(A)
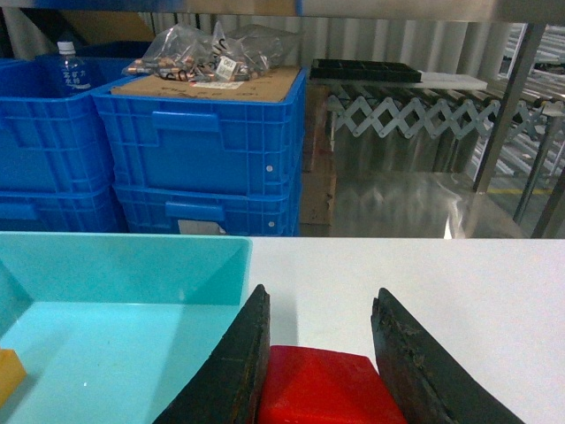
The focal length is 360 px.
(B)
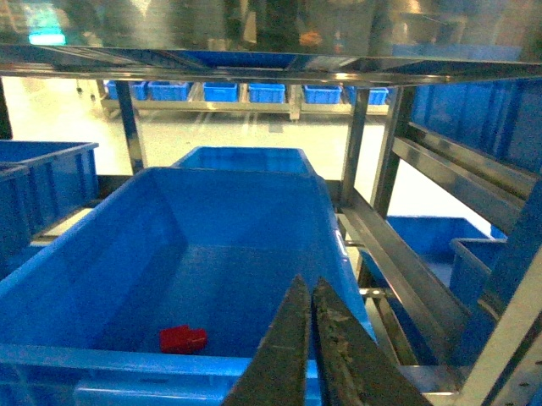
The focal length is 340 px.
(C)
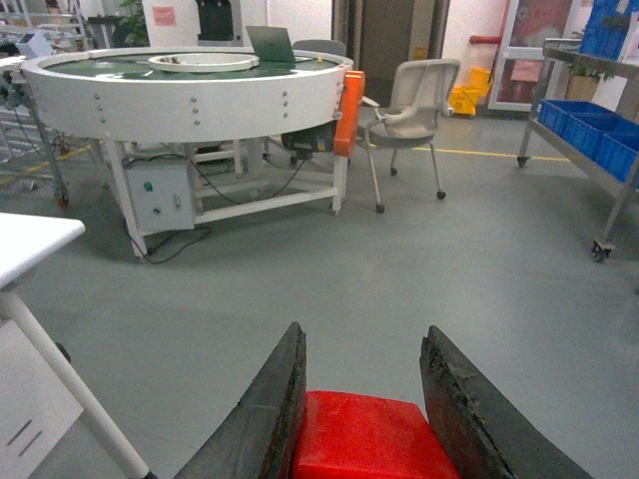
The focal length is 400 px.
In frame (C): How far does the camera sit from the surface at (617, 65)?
Approximately 205.1 centimeters.

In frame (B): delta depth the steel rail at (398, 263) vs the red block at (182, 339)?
The gap is 26.4 centimeters.

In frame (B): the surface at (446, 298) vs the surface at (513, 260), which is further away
The farther one is the surface at (446, 298).

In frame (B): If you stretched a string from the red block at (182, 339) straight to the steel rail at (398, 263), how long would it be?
Best guess: 46.3 centimeters.

